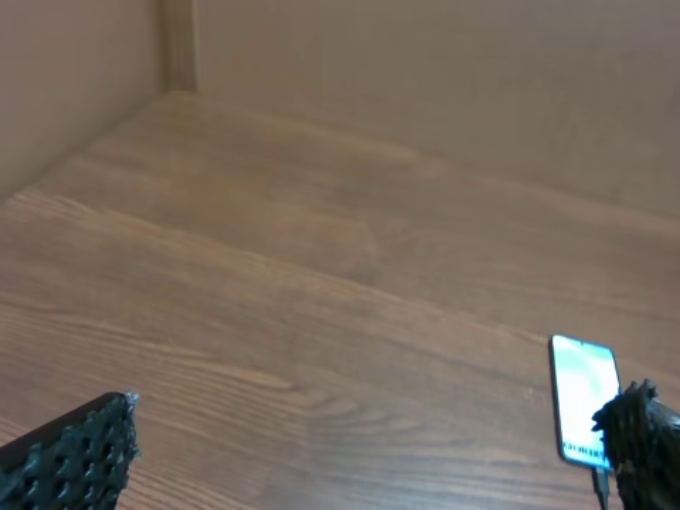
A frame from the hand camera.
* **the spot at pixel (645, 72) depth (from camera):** 0.68 m
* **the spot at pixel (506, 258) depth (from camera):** 0.66 m
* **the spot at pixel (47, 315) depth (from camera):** 0.51 m
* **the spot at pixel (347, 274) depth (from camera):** 0.60 m
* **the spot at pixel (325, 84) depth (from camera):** 0.84 m
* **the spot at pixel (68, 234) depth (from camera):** 0.60 m
